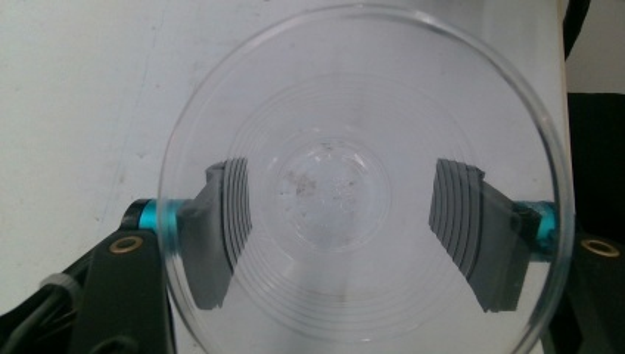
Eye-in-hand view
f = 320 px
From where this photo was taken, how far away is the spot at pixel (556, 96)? 22.7 centimeters or so.
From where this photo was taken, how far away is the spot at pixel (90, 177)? 21.1 centimeters or so.
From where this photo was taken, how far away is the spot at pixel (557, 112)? 22.5 centimeters or so.
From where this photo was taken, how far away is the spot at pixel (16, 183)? 21.0 centimeters or so.
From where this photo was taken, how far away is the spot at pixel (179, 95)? 22.5 centimeters or so.
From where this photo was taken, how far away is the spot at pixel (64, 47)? 23.4 centimeters or so.
